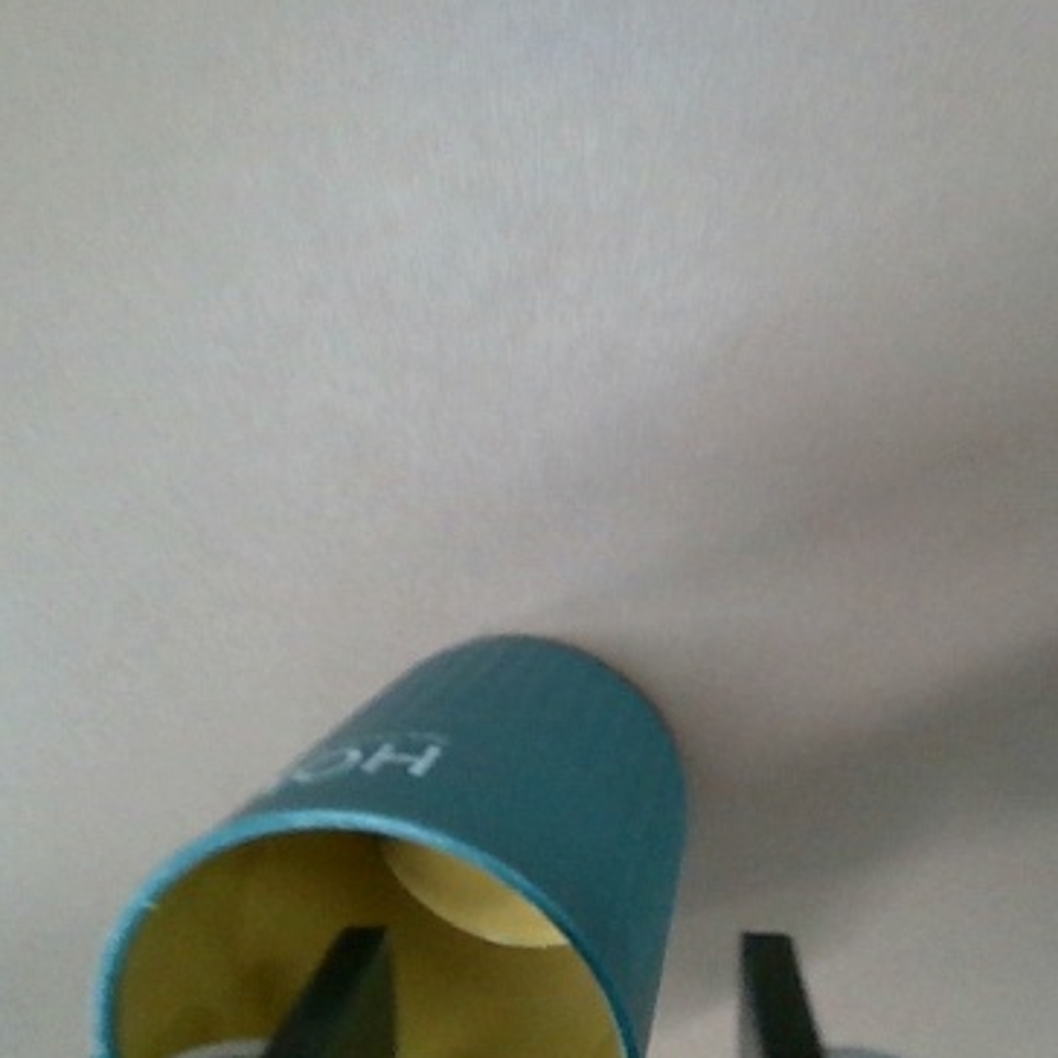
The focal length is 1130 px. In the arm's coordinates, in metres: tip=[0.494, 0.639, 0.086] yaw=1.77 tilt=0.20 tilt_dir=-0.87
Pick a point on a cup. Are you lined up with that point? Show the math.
Cup: pixel (510, 768)
Spot straight below the gripper: (661, 774)
Gap right in the image ≈ -0.014 m
Gap up in the image ≈ 0.026 m
Image right, in the arm's axes = (cos(yaw), sin(yaw)) = (cos(1.77), sin(1.77)) = (-0.198, 0.980)
Image up, in the arm's axes = (-sin(yaw), cos(yaw)) = (-0.980, -0.198)
Move = gap right · image right + gap up · image up = -0.014 · (-0.198, 0.980) + 0.026 · (-0.980, -0.198) = (-0.023, -0.019) m
Target = tip + move = (0.494, 0.639) + (-0.023, -0.019) = (0.471, 0.620) m
Length of the move = √((-0.023)² + (-0.019)²) = 0.030 m
Lined up (within 0.02 m)? 0.030 ≥ 0.02, so no
